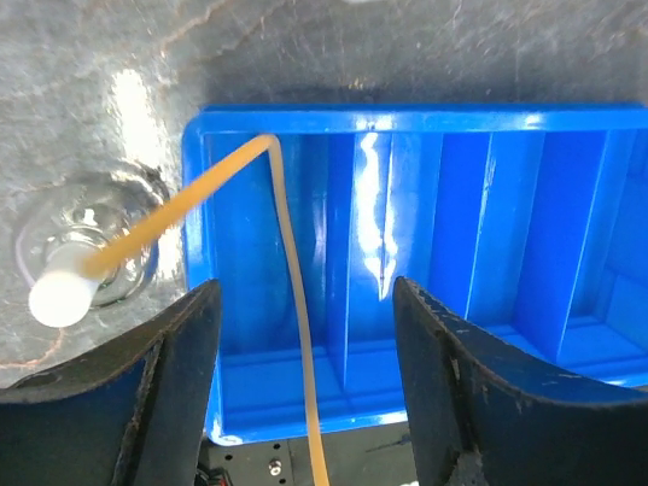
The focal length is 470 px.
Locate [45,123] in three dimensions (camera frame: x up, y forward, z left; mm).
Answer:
(72, 277, 168)

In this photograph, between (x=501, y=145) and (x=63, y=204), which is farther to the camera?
(x=501, y=145)

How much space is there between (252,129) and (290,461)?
1.006ft

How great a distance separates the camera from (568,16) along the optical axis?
0.326m

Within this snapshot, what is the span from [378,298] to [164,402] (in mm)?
290

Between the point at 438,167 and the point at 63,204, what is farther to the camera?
the point at 438,167

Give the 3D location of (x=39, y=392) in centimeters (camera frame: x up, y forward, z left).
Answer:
(-2.1, 6.4, 3.9)

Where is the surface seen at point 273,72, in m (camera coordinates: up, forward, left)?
(0.108, 0.296, 0.032)

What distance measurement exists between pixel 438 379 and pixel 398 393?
244mm

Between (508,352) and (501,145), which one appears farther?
(501,145)

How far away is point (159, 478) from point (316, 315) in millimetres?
277

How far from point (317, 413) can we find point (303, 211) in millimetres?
134

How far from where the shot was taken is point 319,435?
0.962 feet

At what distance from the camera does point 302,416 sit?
1.001ft

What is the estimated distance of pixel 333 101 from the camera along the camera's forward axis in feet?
1.023

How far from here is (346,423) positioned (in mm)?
305

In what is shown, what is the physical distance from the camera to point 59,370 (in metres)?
0.080

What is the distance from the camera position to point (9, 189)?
28.6cm

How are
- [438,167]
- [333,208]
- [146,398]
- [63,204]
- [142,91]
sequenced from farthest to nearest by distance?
[438,167] > [333,208] > [142,91] > [63,204] > [146,398]

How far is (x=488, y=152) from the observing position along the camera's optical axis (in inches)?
11.21

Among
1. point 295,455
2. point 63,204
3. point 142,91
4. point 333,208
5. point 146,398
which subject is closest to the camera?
point 146,398

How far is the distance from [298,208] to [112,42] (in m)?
0.153

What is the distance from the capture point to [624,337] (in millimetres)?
401
